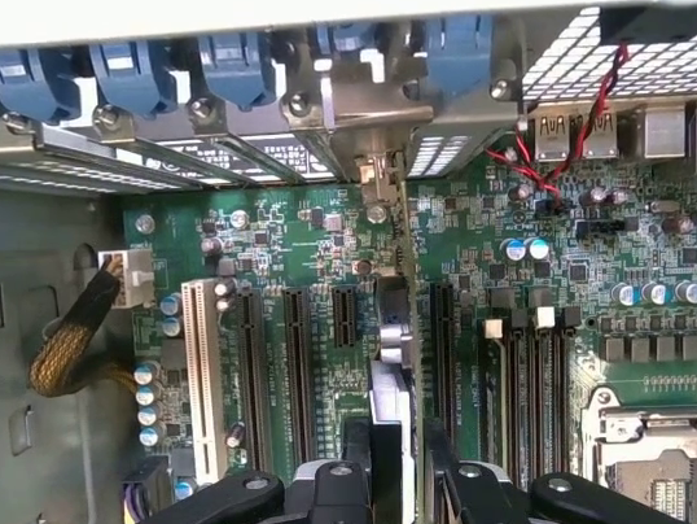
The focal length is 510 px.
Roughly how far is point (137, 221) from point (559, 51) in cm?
17.5

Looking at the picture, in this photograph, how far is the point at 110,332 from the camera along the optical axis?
0.212 metres

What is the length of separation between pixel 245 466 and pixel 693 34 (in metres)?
0.216

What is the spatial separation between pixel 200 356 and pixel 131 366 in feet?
0.121

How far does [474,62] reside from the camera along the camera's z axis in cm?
9.1

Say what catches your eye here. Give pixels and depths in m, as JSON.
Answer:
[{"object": "gpu", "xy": [390, 389], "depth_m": 0.151}]

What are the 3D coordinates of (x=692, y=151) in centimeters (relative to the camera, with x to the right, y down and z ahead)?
(12.2, -3.9, 17.9)

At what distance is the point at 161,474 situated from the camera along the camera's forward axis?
0.713 ft

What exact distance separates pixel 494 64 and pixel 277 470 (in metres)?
0.188

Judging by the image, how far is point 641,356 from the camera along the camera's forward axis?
0.668 feet

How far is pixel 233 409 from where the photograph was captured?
0.731 ft

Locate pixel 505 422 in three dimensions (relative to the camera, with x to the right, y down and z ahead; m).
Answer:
(0.067, 0.068, 0.215)

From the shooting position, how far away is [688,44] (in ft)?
0.401

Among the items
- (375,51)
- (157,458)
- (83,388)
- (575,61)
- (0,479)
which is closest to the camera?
(375,51)

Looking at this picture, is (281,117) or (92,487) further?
(92,487)

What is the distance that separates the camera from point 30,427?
0.171 meters

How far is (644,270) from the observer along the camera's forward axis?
0.208m

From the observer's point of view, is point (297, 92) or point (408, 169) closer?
point (297, 92)
